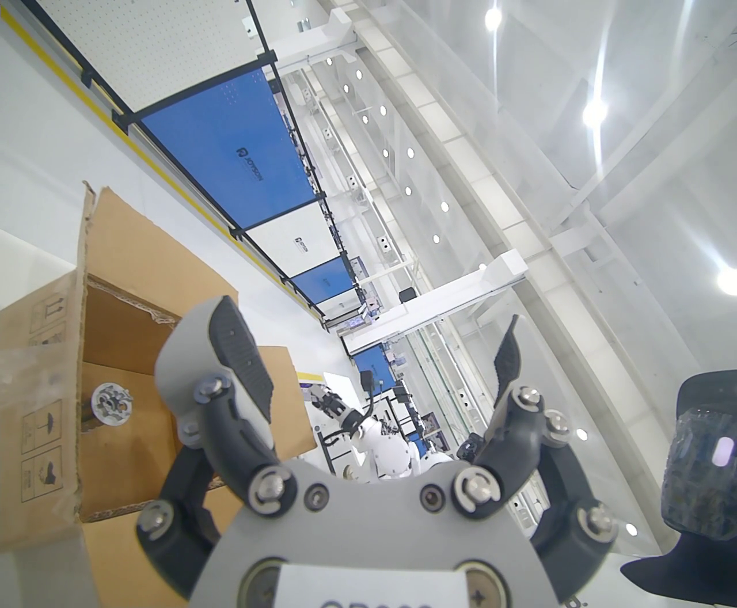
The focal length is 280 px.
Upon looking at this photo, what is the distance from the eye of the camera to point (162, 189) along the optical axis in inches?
79.25

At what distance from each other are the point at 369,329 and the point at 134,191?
4.908 meters

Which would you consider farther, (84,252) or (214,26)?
(214,26)

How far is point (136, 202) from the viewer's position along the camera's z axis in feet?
5.400

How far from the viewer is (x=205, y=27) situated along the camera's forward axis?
1.524 m

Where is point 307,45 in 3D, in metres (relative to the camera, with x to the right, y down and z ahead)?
(-1.529, -5.665, 5.733)

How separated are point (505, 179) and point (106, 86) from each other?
18.326 ft

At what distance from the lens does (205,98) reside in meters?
1.860

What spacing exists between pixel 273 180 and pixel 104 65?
4.584ft

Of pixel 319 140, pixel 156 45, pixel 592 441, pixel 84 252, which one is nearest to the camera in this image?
pixel 84 252

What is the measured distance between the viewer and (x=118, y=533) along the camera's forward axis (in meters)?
0.200

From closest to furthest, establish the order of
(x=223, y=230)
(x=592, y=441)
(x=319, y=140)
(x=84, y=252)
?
(x=84, y=252)
(x=223, y=230)
(x=592, y=441)
(x=319, y=140)

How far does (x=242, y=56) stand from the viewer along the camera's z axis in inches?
68.25

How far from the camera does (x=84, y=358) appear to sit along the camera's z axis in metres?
0.371

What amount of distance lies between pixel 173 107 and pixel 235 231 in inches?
52.98

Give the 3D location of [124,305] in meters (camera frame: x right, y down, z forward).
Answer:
(-0.307, 0.002, 0.320)

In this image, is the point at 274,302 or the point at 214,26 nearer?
the point at 214,26

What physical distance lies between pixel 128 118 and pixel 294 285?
3.060 meters

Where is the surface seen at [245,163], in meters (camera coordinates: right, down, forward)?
(-1.181, -1.272, 2.430)

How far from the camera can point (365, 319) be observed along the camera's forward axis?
625.7 centimetres

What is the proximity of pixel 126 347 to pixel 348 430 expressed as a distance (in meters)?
0.447

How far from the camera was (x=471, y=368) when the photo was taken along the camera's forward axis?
7031 mm

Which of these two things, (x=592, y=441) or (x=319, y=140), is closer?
(x=592, y=441)
